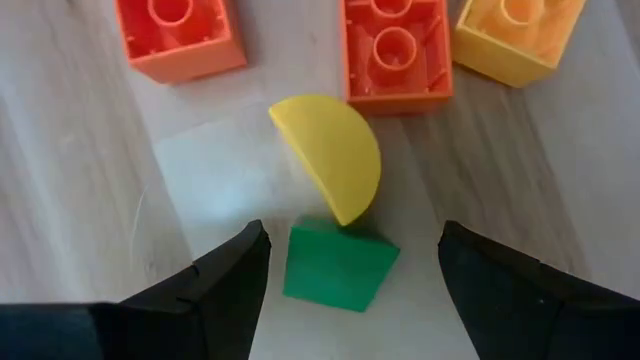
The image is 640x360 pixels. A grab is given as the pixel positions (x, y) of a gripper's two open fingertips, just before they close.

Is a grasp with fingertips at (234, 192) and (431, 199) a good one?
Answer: Yes

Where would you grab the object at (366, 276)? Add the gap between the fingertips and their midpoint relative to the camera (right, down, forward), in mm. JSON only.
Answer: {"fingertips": [[259, 216], [416, 209]], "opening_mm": 52, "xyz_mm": [5, 10, 108]}

